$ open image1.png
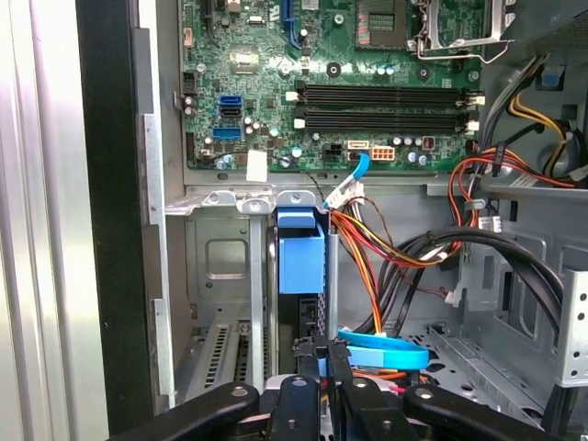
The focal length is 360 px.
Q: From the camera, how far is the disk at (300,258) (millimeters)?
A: 171
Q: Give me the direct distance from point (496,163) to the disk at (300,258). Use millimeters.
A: 198
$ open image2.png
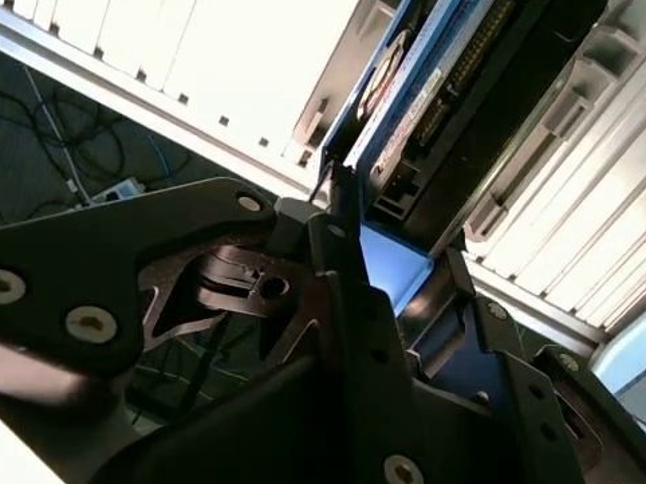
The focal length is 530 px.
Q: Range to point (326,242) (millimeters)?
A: 111
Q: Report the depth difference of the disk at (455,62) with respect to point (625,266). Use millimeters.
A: -382
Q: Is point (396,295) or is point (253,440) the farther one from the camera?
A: point (396,295)
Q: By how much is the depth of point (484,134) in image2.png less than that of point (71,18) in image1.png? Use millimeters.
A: 162
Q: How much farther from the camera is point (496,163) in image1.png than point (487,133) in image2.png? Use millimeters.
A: 148
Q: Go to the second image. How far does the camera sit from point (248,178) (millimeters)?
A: 502
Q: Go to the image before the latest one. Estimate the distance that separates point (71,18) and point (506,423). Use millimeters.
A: 378
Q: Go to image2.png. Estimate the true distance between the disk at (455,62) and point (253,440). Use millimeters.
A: 99
